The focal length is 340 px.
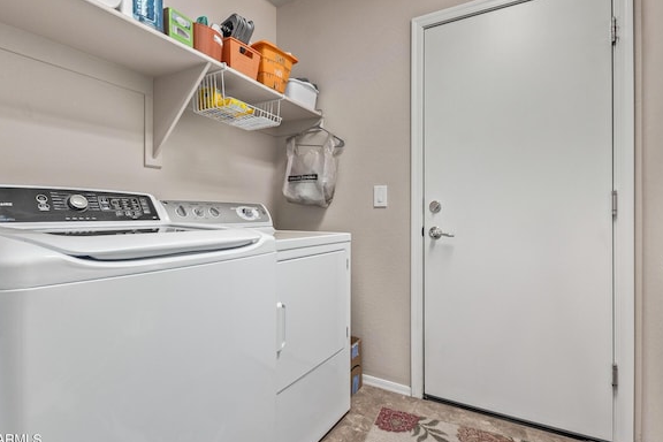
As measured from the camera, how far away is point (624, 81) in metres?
1.46

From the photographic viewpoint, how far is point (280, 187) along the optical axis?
7.81ft

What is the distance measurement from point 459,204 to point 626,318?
2.78ft

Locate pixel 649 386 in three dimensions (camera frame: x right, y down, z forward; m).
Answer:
(1.27, 0.66, 1.38)

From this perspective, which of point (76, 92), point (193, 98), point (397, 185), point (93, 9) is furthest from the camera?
point (397, 185)

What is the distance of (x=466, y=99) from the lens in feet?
5.87

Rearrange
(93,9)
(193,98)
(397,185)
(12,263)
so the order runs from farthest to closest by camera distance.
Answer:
1. (397,185)
2. (193,98)
3. (93,9)
4. (12,263)

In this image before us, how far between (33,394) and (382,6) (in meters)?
2.29

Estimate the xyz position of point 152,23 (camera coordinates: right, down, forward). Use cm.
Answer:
(-66, -73, 124)

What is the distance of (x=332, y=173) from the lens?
2.10m

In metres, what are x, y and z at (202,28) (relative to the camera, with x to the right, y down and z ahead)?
(-0.55, -0.82, 1.42)

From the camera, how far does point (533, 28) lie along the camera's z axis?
1644 mm

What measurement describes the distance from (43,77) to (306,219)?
148cm

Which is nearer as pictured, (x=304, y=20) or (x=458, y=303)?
(x=458, y=303)

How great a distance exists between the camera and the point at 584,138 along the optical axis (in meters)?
1.55

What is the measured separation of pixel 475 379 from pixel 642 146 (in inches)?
51.6

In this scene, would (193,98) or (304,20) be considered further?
(304,20)

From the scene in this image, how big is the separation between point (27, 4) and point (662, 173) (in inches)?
86.0

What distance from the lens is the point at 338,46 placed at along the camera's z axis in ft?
7.09

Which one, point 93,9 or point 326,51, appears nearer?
point 93,9

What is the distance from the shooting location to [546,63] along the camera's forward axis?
1.62m

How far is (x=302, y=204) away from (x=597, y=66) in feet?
5.48

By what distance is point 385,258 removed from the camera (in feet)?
6.66
